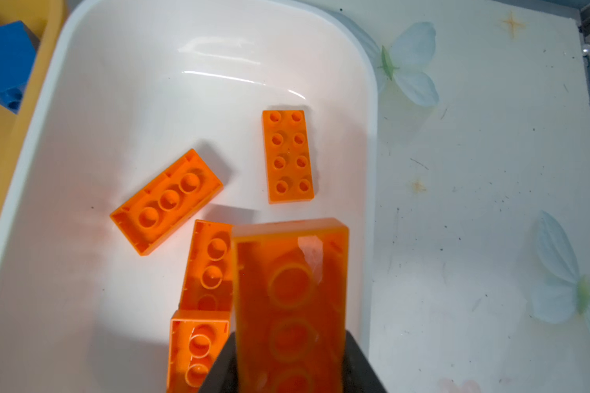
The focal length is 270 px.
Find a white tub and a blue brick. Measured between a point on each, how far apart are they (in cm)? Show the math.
White tub: at (179, 54), depth ≈ 18.3 cm
Blue brick: at (1, 49), depth ≈ 15.6 cm
Difference across the image ≈ 9.4 cm
Depth difference = 18.3 - 15.6 = 2.7 cm
Distance = √(difference across the image² + depth difference²) = √(9.4² + 2.7²) = 9.8 cm
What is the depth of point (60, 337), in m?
0.14
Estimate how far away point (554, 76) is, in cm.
26.0
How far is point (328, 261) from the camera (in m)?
0.07
